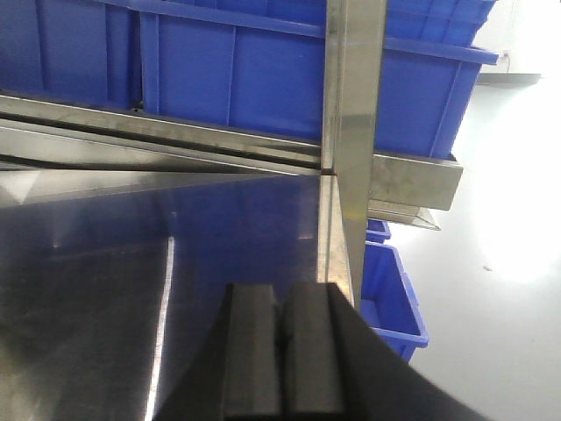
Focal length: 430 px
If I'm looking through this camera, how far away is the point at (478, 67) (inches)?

21.3 in

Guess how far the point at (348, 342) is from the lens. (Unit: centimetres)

8.9 cm

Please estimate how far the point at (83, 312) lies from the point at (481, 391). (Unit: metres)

1.358 m

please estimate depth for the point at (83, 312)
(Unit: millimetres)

316 mm

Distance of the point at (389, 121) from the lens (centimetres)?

59.3 cm

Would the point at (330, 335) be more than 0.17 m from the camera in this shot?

no

